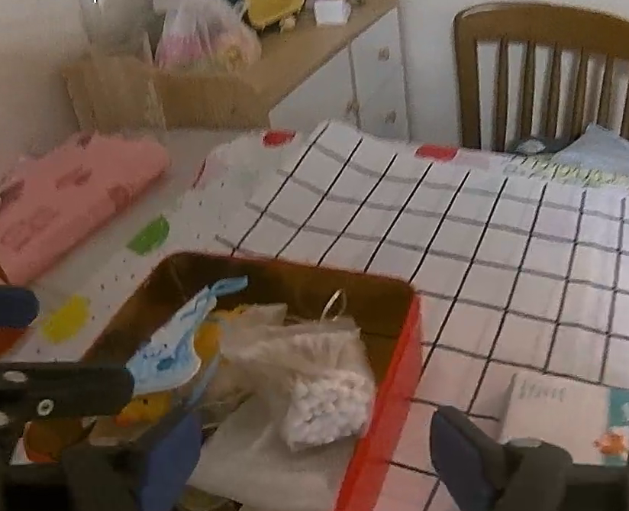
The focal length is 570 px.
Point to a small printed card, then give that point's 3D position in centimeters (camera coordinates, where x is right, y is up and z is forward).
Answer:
[559, 414], at (14.0, -8.9, 29.3)

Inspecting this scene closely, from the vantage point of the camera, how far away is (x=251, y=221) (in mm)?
515

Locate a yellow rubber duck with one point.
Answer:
(147, 410)

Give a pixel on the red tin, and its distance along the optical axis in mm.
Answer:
(391,368), 290 mm

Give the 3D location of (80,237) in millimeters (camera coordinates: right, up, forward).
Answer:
(-241, 20, 554)

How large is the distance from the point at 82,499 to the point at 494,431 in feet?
0.958

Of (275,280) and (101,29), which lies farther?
(101,29)

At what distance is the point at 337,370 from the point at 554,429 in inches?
5.28

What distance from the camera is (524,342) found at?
0.369m

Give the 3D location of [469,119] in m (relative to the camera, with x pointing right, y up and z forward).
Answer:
(0.334, 0.296, 1.175)

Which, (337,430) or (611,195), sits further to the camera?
(611,195)

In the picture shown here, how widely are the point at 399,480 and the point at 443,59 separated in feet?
3.498

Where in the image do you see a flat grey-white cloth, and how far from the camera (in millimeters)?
(269,464), 239 millimeters

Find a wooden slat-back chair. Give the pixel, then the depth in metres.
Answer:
[567,70], 1.027 metres

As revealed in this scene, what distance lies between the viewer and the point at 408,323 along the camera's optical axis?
31.3 centimetres

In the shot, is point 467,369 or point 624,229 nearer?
point 467,369

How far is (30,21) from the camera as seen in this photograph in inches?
28.76

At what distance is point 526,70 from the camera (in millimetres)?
1063

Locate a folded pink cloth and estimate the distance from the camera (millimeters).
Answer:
(79,192), 603 millimeters

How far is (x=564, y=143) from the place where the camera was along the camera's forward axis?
1012 millimetres

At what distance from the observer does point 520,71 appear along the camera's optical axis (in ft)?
3.558

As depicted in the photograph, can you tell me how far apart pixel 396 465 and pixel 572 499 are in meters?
0.247

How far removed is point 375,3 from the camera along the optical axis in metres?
1.069
